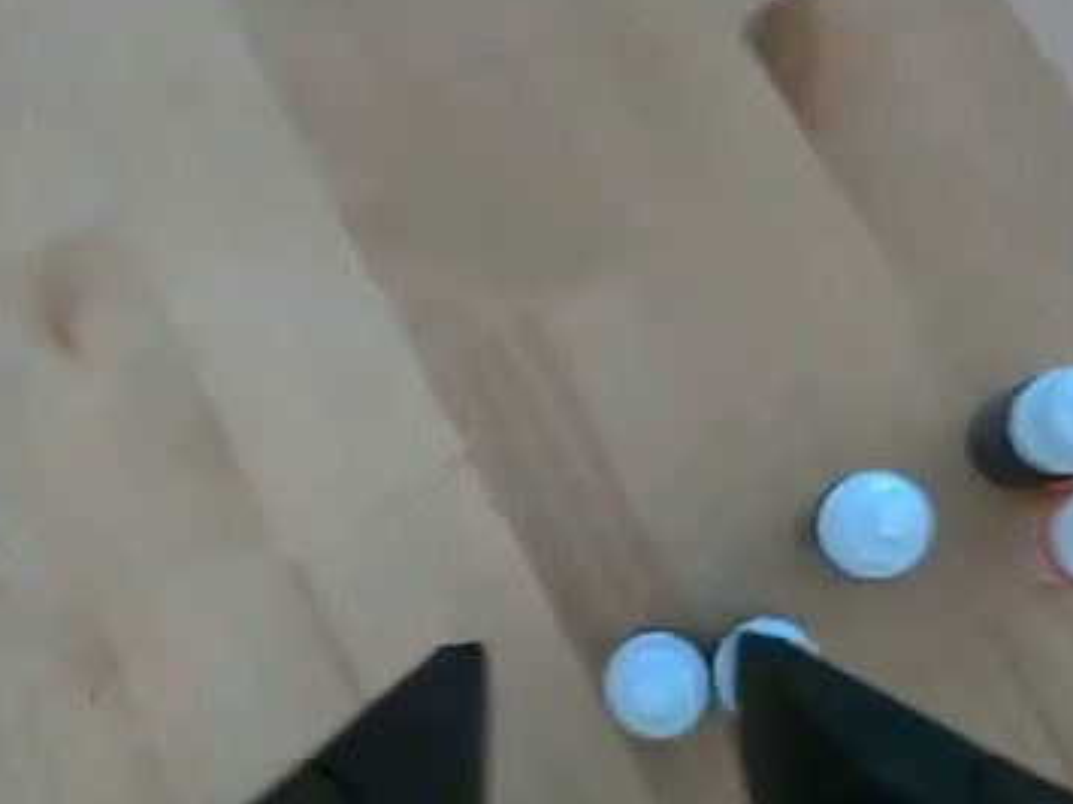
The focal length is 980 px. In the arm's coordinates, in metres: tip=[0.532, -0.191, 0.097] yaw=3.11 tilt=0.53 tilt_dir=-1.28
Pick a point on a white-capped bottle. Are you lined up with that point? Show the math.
White-capped bottle: at (1059, 430)
Where the gripper would land: (633, 658)
Gap right in the picture ≈ 0.067 m
Gap up in the picture ≈ 0.035 m
Picture right, in the arm's axes = (cos(yaw), sin(yaw)) = (cos(3.11), sin(3.11)) = (-1.000, 0.032)
Picture up, in the arm's axes = (-sin(yaw), cos(yaw)) = (-0.032, -1.000)
Move = gap right × picture right + gap up × picture up = 0.067 × (-1.000, 0.032) + 0.035 × (-0.032, -1.000) = (-0.068, -0.033) m
Target = tip + move = (0.532, -0.191) + (-0.068, -0.033) = (0.464, -0.224) m
Distance to move = √((-0.068)² + (-0.033)²) = 0.076 m
Lined up (within 0.02 m)? 0.076 ≥ 0.02, so no
